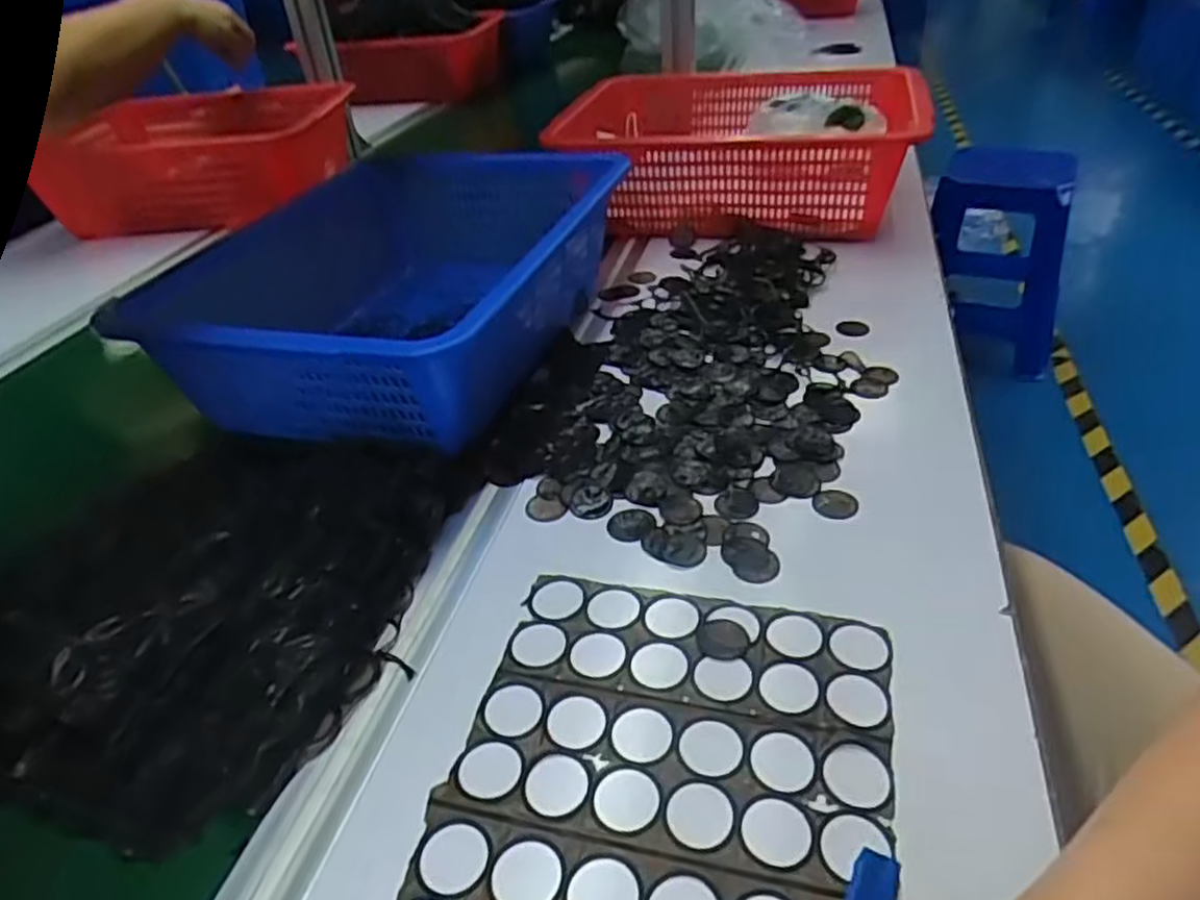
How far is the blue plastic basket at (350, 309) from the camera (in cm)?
67.0
